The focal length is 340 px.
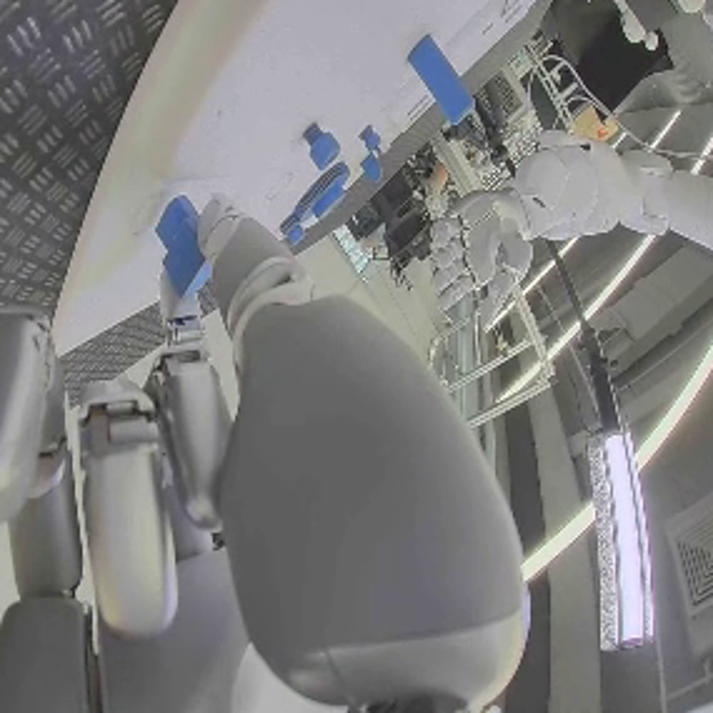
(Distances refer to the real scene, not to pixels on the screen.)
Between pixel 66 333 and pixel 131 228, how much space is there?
6.6 cm

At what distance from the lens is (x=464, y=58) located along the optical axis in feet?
0.912

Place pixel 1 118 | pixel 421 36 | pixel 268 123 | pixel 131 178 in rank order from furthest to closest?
1. pixel 421 36
2. pixel 268 123
3. pixel 131 178
4. pixel 1 118

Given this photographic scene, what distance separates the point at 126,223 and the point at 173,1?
0.071 metres

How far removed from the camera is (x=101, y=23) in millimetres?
44

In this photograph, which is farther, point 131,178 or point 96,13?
point 131,178

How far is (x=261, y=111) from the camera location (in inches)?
3.75

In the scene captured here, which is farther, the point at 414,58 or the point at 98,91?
the point at 414,58

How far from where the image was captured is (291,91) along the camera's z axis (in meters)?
0.098

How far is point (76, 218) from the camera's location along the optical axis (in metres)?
0.083

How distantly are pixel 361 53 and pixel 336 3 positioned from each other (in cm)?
4.1

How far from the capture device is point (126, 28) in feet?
0.165

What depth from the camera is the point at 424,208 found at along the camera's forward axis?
2112 mm

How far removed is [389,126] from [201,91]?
28.6 cm

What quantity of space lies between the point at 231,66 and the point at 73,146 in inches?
1.86

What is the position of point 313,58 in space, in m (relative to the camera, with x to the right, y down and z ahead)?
(-0.009, -0.075, 0.091)

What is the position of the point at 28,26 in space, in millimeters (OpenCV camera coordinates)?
(-56, -51, 30)

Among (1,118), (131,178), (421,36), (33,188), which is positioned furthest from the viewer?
(421,36)

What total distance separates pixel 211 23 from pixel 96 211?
0.063m

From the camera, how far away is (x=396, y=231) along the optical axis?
2.232 meters

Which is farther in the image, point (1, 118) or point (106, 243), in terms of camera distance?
point (106, 243)

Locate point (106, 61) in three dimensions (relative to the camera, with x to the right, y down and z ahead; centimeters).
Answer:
(-5.5, -5.7, 5.2)

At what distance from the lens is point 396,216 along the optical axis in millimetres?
2132
